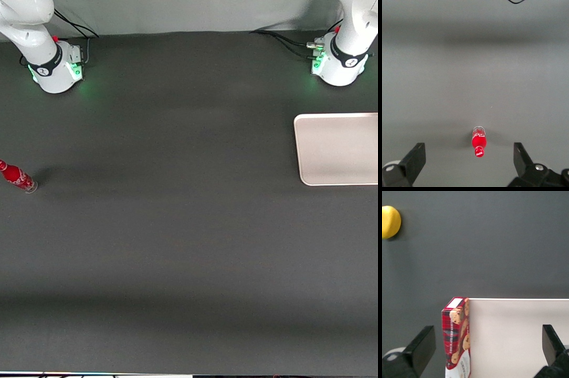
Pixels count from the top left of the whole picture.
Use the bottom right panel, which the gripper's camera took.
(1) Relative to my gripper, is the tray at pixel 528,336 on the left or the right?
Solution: Measured against the claw, the tray at pixel 528,336 lies right.
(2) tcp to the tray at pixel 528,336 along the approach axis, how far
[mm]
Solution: Only counting the approach direction, the tray at pixel 528,336 is forward of the fingertip plane by 291 millimeters.
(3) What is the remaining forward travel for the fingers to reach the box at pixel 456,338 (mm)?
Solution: The approach depth from the fingertips to the box at pixel 456,338 is about 218 millimeters.
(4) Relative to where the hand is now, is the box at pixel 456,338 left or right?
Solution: To line up with the box at pixel 456,338, the gripper must shift left.
